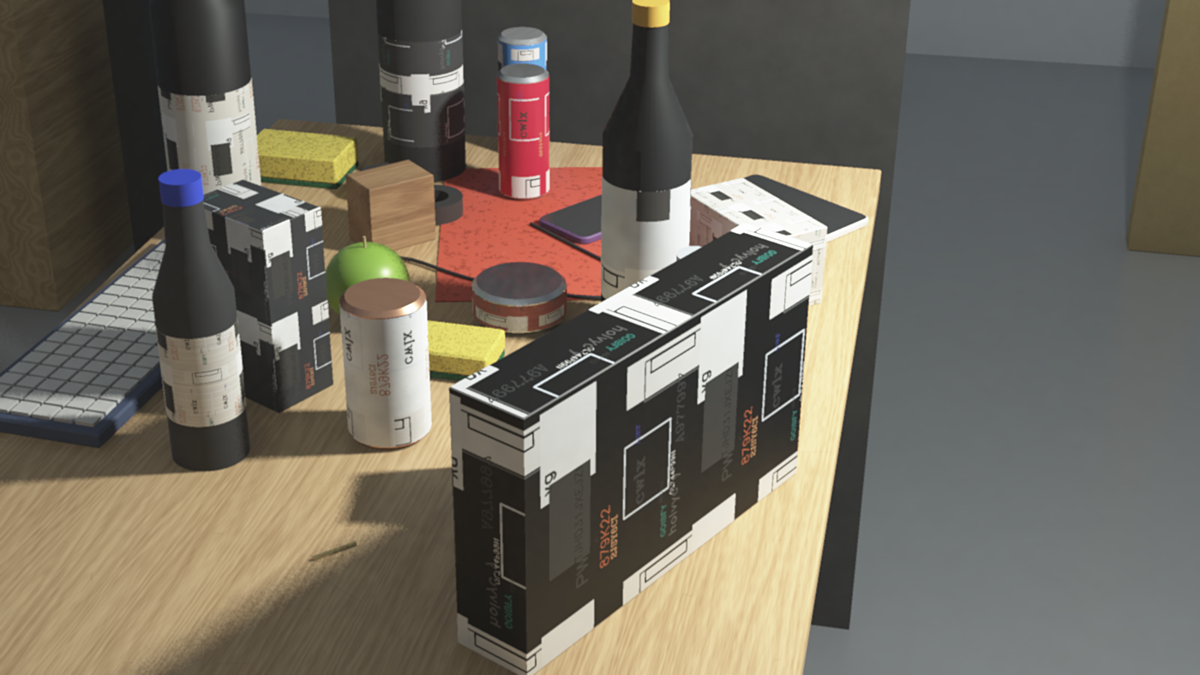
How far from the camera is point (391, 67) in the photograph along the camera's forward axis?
175.7 centimetres

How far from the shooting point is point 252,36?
476.9 centimetres

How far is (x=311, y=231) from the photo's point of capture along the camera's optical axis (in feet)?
4.41

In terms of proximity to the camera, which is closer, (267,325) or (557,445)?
(557,445)

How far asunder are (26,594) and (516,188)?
74.7cm

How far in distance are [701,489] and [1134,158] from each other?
122.27 inches

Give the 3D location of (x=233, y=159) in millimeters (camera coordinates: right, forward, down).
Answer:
(-352, 1631, -171)

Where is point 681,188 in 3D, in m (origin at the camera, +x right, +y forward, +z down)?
(0.069, 1.423, -0.125)

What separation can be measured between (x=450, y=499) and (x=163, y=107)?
22.55 inches

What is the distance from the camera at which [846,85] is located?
6.699 feet

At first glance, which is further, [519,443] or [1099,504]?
[1099,504]

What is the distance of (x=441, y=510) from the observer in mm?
1256

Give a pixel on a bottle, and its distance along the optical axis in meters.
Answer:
(645, 163), 1.399 meters

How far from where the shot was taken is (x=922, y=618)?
243.0 centimetres

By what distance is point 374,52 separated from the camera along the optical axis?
2.15m

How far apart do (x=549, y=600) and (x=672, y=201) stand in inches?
17.87

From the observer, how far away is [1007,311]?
3.30 m
